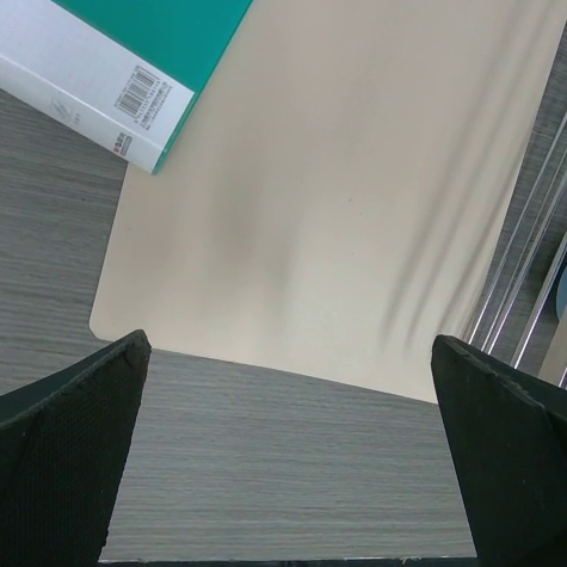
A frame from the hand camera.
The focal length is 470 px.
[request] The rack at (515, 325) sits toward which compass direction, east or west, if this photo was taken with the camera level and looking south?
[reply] west
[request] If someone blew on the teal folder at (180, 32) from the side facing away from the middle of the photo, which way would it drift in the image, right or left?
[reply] right
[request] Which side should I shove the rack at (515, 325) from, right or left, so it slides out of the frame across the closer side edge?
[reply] left
